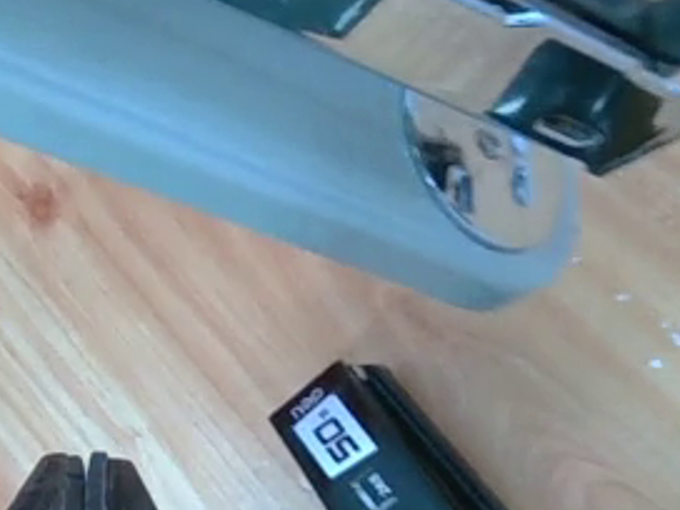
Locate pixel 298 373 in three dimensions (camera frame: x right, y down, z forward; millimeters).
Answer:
(-12, 33, 305)

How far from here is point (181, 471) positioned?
0.307 metres

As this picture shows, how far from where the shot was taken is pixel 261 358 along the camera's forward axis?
309 mm

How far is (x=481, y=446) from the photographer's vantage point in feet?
0.945

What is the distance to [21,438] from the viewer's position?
32.3 centimetres

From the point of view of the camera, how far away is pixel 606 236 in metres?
0.292

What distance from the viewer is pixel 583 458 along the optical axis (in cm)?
28.1

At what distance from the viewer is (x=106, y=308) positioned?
32.6 cm

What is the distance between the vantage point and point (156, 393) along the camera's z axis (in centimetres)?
31.5

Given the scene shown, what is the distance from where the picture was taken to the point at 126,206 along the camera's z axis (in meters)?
0.332
